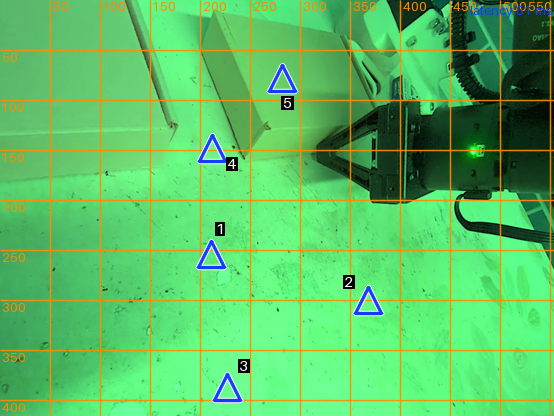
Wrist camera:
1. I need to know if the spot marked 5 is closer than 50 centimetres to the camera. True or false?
true
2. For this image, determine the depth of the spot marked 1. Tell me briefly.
I'd estimate 26.1 centimetres.
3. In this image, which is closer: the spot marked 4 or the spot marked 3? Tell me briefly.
That would be the spot marked 3.
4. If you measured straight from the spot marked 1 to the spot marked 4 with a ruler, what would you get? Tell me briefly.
I'd say 8.6 centimetres.
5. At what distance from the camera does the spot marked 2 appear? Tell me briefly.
Somewhere near 32.2 centimetres.
